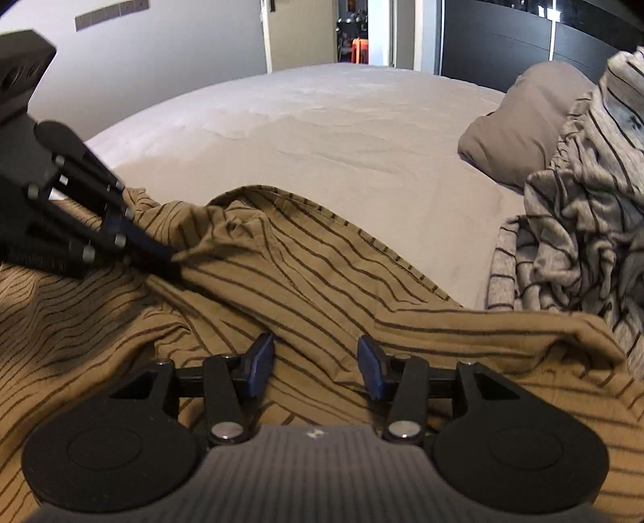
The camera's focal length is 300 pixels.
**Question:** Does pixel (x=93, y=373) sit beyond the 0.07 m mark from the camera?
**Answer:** yes

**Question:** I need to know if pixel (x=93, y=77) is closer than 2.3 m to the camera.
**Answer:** yes

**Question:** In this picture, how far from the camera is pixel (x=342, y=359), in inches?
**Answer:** 5 in

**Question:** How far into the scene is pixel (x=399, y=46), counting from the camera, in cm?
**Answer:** 258 cm

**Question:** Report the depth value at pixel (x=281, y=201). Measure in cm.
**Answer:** 20 cm

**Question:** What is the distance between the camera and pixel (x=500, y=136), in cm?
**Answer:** 30 cm

